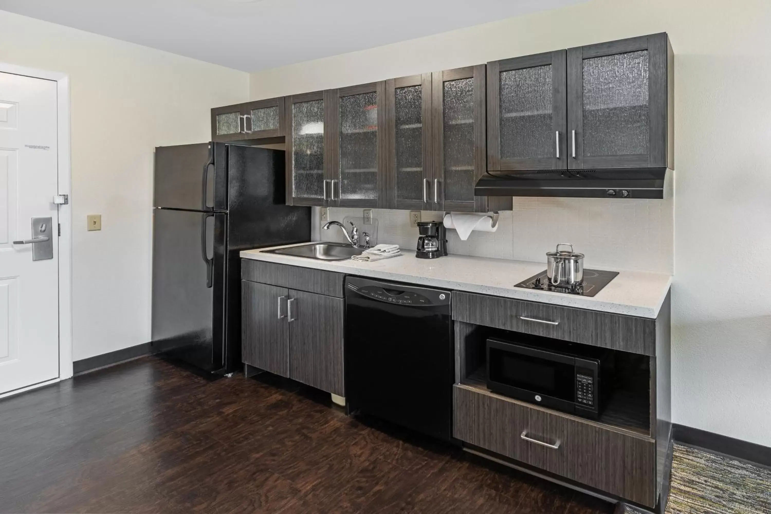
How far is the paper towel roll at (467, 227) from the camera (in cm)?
295.1
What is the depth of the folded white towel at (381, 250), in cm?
315.0
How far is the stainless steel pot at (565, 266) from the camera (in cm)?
218.6
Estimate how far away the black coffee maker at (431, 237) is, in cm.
308.2
